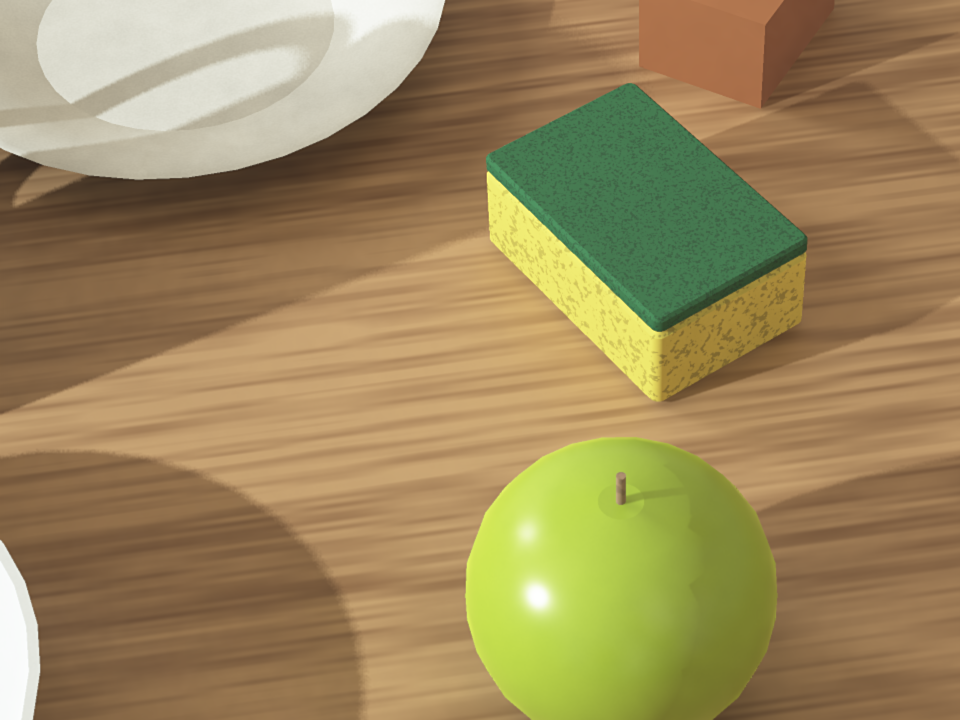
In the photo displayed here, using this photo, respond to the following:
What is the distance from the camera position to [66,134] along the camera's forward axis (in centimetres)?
85.4

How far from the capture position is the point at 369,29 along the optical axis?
0.886 metres

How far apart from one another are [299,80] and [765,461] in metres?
0.222

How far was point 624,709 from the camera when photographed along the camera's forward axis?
65.8 centimetres

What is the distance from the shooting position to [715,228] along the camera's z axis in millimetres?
777

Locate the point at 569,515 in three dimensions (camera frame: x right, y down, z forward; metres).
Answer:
(0.023, 0.039, 0.660)

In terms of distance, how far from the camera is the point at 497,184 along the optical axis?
0.804 meters

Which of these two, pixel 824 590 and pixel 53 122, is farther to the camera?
pixel 53 122

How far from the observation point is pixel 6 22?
89.8 cm

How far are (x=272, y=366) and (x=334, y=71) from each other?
126 millimetres

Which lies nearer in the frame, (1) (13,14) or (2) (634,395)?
(2) (634,395)

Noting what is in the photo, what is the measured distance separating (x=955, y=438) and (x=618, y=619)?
165mm

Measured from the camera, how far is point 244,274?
82.5 centimetres

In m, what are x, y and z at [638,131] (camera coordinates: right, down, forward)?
(0.049, -0.071, 0.806)

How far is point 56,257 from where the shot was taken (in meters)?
0.833

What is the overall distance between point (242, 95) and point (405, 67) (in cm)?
5.8

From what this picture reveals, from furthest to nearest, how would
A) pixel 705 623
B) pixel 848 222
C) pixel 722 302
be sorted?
1. pixel 848 222
2. pixel 722 302
3. pixel 705 623

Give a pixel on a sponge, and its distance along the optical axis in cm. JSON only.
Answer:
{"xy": [646, 240], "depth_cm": 77.5}
